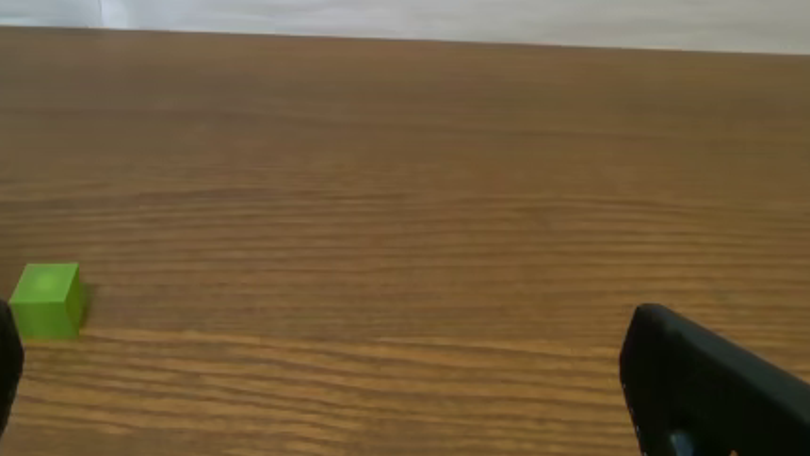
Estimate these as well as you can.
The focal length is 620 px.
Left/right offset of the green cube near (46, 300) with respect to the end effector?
13.4cm left.

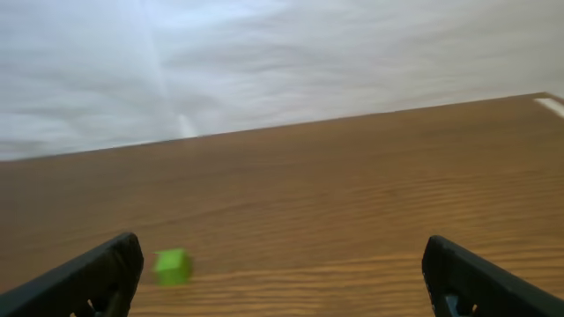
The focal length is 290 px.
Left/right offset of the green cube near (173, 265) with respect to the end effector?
11.8cm left.

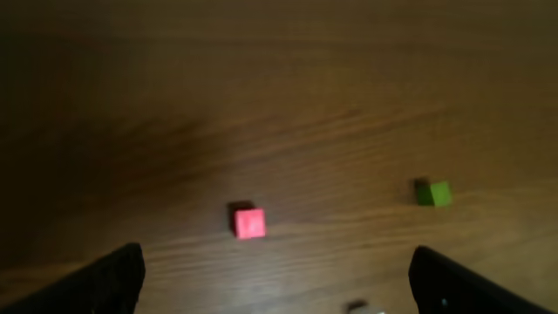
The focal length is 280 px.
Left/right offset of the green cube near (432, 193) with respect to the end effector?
17.6cm right.

